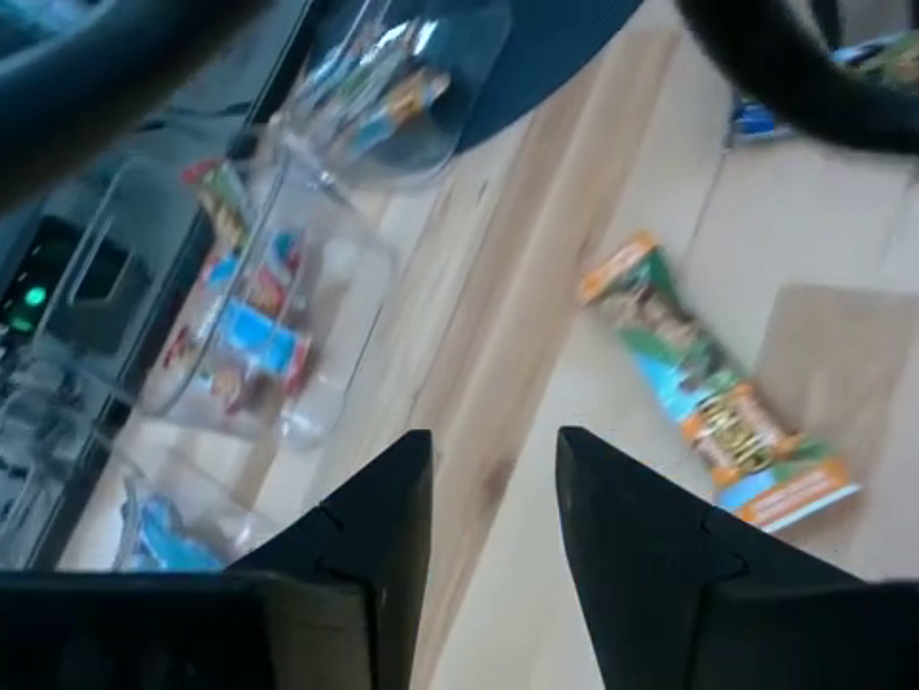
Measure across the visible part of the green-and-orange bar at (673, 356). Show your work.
Actual size ≈ 13.6 cm
Opposite edges: (597, 266), (808, 516)
Size in the image = √((808 − 597)² + (516 − 266)²) = 327 px
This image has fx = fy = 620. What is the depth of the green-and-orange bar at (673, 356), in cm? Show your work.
Distance = focal length × actual size / size in the image = 620 × 13.6 / 327 = 25.8 cm
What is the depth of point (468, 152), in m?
0.403
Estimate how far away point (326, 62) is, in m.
0.511
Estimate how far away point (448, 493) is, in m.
0.312
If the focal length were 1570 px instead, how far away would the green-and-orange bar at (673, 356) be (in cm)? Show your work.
Distance = focal length × actual size / size in the image = 1570 × 13.6 / 327 = 65.3 cm
